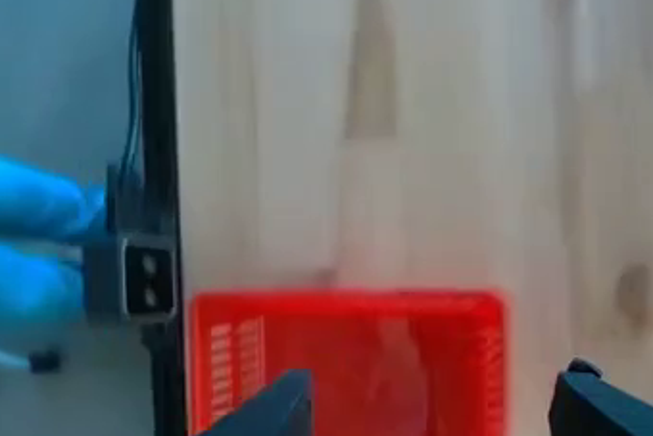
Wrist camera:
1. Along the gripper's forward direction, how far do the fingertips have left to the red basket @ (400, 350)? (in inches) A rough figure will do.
8 inches
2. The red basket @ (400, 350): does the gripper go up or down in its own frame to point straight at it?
down
